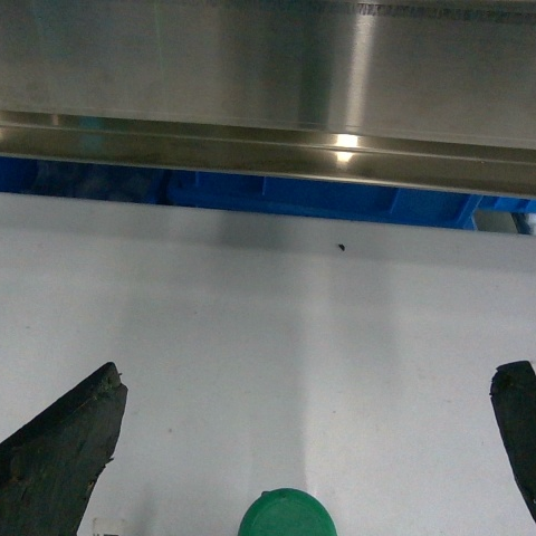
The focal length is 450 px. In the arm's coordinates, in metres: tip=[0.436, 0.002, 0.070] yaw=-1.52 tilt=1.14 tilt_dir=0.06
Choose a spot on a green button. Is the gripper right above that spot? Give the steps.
Green button: at (284, 513)
Going straight down, the gripper lands at: (286, 499)
Offset right in the image ~ -0.003 m
Offset up in the image ~ -0.017 m
Image right, in the arm's axes = (cos(yaw), sin(yaw)) = (cos(-1.52), sin(-1.52)) = (0.051, -0.999)
Image up, in the arm's axes = (-sin(yaw), cos(yaw)) = (0.999, 0.051)
Move = offset right * image right + offset up * image up = -0.003 * (0.051, -0.999) + (-0.017) * (0.999, 0.051) = (-0.017, 0.002) m
Target = tip + move = (0.436, 0.002) + (-0.017, 0.002) = (0.419, 0.004) m
Distance to move = sqrt((-0.017)**2 + 0.002**2) = 0.017 m
Lined up (within 0.02 m)? 0.017 < 0.02, so yes
